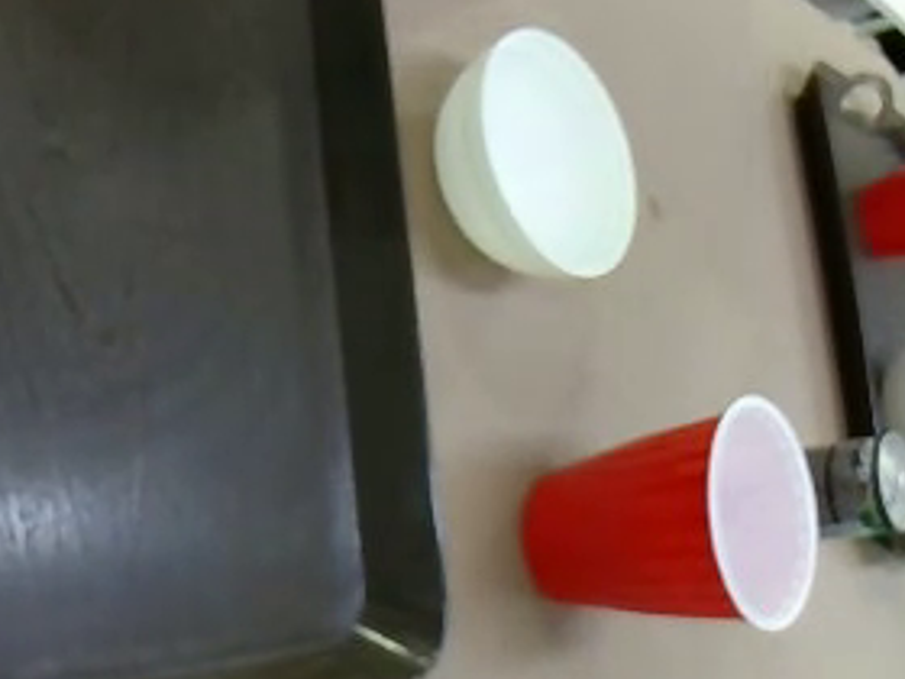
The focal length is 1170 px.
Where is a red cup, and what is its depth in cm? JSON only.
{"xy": [693, 518], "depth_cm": 45.1}
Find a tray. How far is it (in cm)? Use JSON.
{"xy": [24, 370], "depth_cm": 33.8}
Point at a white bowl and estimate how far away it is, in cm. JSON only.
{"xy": [534, 153], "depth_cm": 49.0}
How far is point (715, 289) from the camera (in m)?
0.705
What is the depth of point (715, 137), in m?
0.745
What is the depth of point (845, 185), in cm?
91.4
